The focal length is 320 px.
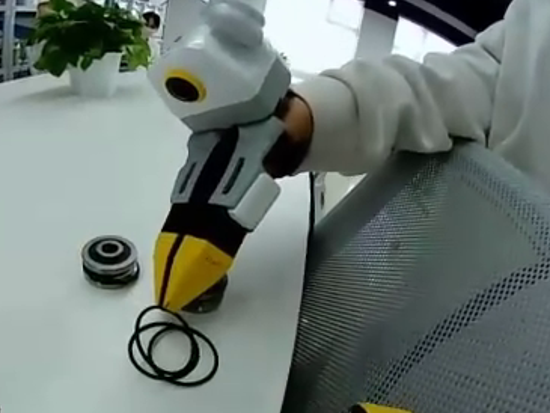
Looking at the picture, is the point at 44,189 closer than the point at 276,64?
No

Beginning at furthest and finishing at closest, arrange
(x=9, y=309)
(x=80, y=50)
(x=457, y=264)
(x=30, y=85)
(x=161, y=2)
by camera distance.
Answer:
(x=161, y=2) → (x=30, y=85) → (x=80, y=50) → (x=457, y=264) → (x=9, y=309)

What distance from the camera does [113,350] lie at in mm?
158

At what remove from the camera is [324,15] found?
497.6 cm

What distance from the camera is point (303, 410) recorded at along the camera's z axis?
183 millimetres

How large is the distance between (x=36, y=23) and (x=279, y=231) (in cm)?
84.2

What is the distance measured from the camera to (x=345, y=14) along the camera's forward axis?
4.926 meters

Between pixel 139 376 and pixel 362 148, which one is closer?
pixel 139 376

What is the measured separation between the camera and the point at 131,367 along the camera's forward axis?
0.153m

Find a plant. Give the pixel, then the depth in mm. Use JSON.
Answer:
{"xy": [80, 36], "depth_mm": 628}

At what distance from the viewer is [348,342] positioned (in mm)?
224

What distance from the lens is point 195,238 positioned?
0.178 metres

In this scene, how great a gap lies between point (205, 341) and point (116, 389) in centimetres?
6.7

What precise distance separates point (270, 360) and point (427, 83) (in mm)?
295

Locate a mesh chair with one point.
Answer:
(436, 320)

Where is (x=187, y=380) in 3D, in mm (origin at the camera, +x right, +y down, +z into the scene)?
(-47, 101, 159)

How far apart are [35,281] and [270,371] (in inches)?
7.11

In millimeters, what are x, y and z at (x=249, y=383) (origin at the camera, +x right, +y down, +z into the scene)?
(-11, 106, 172)

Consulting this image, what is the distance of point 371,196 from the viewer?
33.6cm
